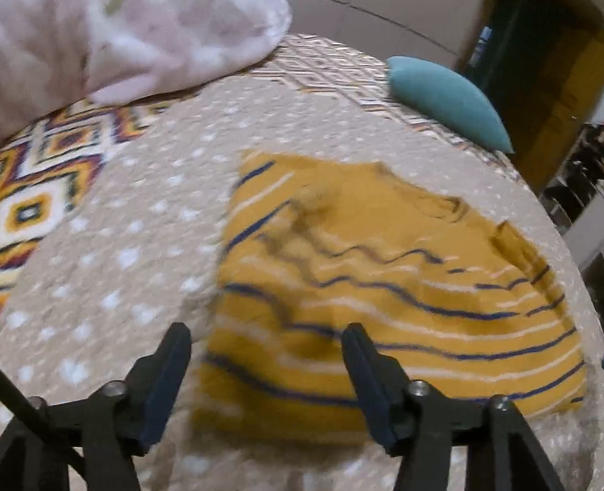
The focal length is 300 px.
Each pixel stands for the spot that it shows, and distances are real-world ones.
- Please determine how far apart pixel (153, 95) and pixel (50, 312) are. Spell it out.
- fourteen inches
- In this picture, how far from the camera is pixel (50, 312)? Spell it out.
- six inches
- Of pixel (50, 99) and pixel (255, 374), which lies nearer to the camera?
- pixel (255, 374)
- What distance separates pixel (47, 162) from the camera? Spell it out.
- nine inches
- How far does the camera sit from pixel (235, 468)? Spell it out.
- five inches
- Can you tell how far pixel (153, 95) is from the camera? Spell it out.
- fourteen inches
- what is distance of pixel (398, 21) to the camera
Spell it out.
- sixty-four inches
